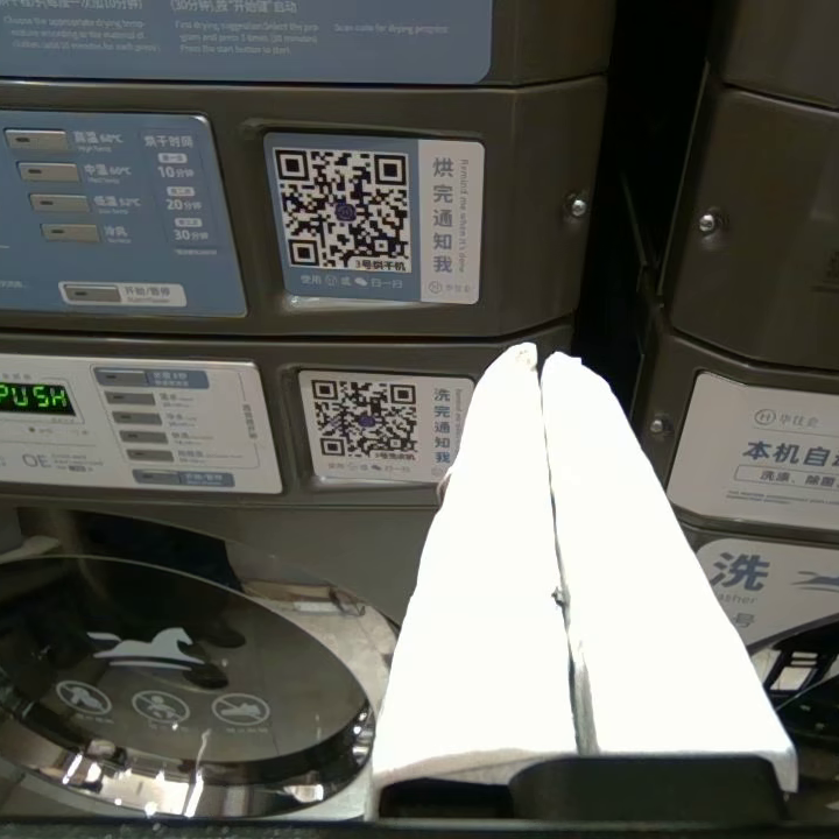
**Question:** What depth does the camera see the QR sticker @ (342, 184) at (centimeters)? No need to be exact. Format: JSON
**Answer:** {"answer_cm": 35}

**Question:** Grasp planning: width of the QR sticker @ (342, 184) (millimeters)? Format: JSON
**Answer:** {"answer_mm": 61}

